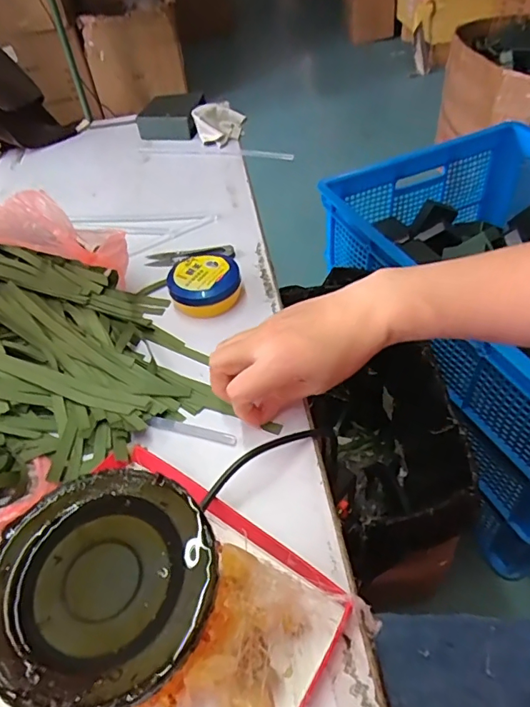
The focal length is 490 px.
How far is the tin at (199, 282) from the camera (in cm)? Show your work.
Opposite edges: (166, 286), (242, 286)
True size: about 7.7 cm
Size in the image = 242 - 166 = 76 px
Distance = focal length * true size / size in the image = 490 * 7.7 / 76 = 49.6 cm
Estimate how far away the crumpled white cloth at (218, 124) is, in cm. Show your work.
Opposite edges: (192, 116), (246, 117)
True size: about 8.5 cm
Size in the image = sqrt((246 - 192)^2 + (117 - 116)^2) = 54 px
Distance = focal length * true size / size in the image = 490 * 8.5 / 54 = 77.1 cm
